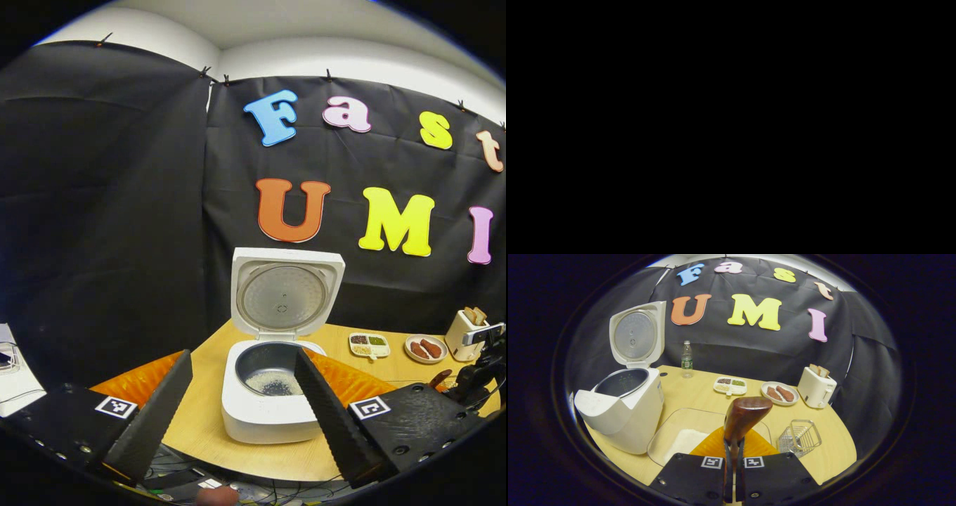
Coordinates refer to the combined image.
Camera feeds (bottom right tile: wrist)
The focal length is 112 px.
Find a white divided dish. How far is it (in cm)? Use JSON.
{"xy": [730, 386], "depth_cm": 56.0}
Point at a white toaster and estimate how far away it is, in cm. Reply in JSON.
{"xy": [816, 388], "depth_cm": 39.7}
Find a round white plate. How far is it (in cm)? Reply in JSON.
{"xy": [780, 393], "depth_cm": 53.8}
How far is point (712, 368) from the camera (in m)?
0.795
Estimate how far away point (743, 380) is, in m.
0.667
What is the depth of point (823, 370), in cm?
44.1
